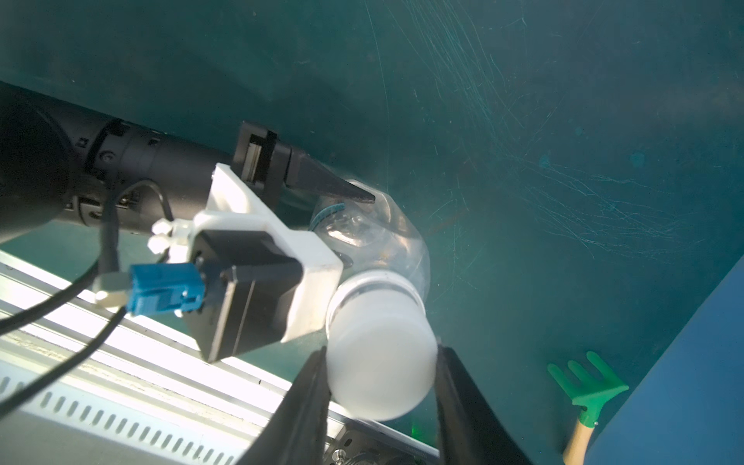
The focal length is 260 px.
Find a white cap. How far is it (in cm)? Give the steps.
Position in the image: (381, 355)
Edges: (327, 345), (436, 344)
Span in pixels = √((436 - 327)² + (345 - 344)²) = 109 px
Physical span ≈ 3.7 cm
Depth = focal length · physical span / span in pixels = 260 · 3.7 / 109 = 8.8 cm
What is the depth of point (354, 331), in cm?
8.6
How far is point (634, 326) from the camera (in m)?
0.347
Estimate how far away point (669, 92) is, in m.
0.282
